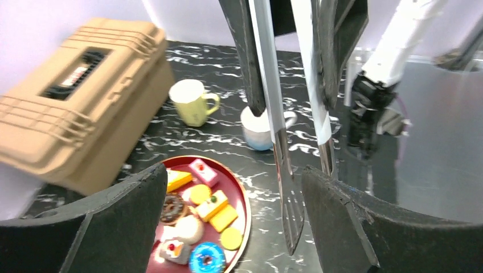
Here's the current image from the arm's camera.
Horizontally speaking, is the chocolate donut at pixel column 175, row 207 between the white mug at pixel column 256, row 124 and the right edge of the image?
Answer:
no
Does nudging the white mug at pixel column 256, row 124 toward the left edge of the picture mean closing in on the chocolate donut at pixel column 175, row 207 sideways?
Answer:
yes
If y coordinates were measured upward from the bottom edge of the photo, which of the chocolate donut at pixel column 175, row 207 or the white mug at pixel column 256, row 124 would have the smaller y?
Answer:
the chocolate donut
